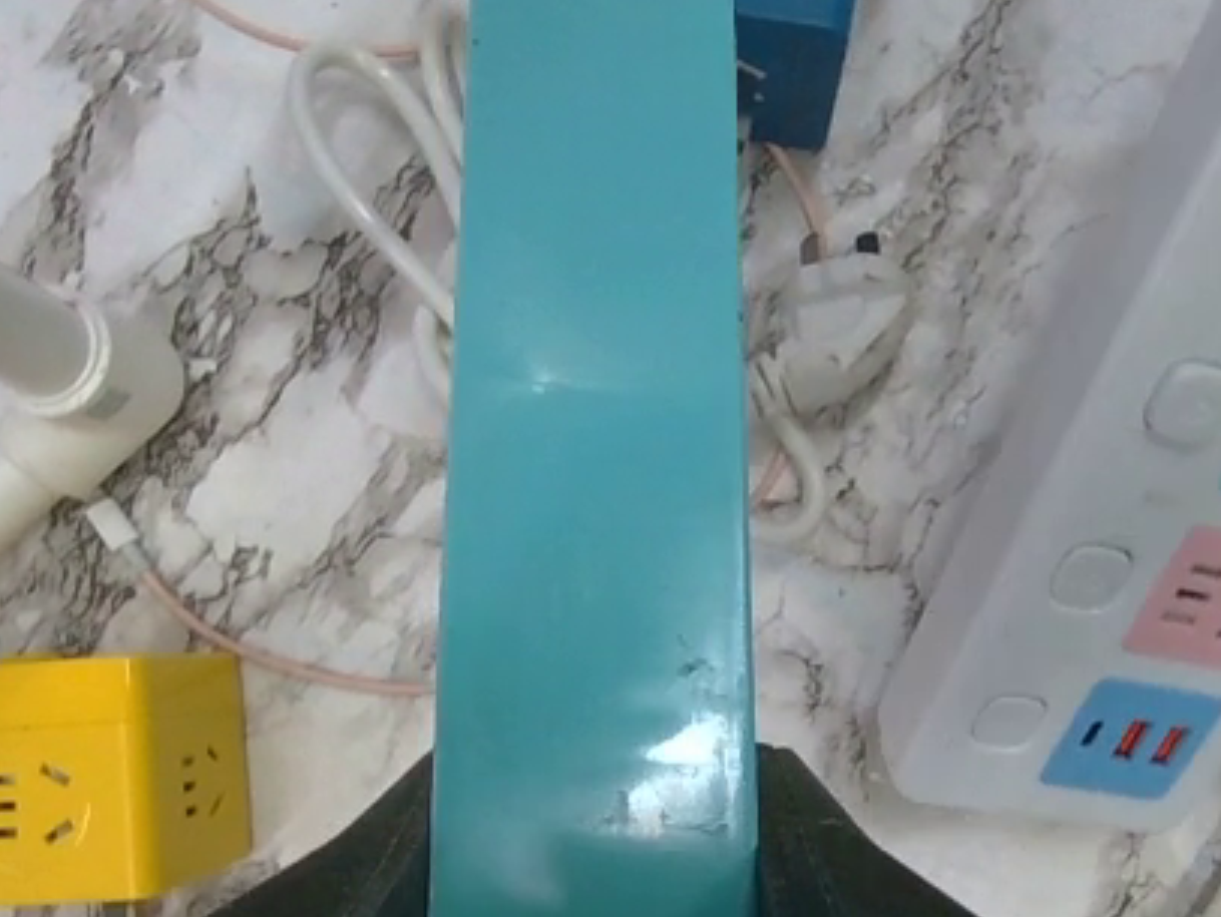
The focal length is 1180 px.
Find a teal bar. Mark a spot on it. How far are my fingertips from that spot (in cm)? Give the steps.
Where the fingertips would meet: pixel (622, 773), depth ~ 14.9 cm
Teal bar: pixel (596, 341), depth ~ 12.1 cm
Ahead = object depth - fingertip depth = 12.1 - 14.9 = -2.8 cm
Right of the fingertips ~ -0.1 cm
Down from the fingertips ~ -4.8 cm
Straight-line distance = sqrt(ahead**2 + right**2 + down**2) = sqrt((-2.8)**2 + (-0.1)**2 + (-4.8)**2) = 5.6 cm
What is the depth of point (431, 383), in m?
0.332
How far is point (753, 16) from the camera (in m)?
0.266
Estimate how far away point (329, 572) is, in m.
0.335
